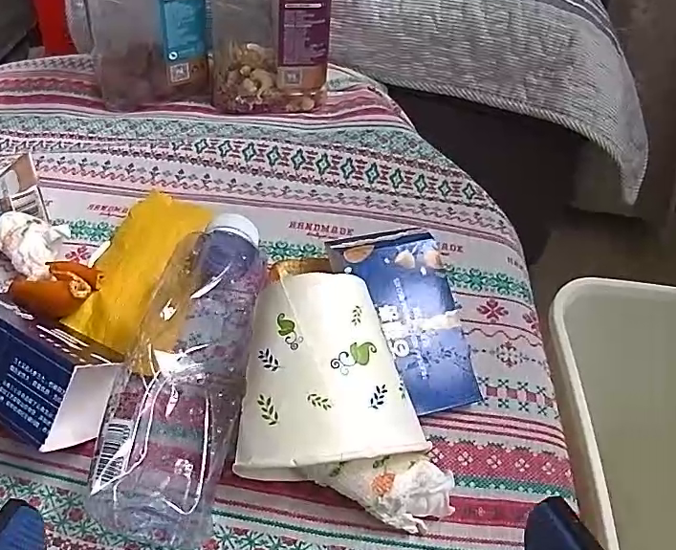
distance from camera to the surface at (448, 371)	28.9 cm
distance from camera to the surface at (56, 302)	29.4 cm
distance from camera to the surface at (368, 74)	54.6 cm
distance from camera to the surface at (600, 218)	86.4 cm
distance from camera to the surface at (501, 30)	49.4 cm
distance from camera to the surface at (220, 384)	25.4 cm
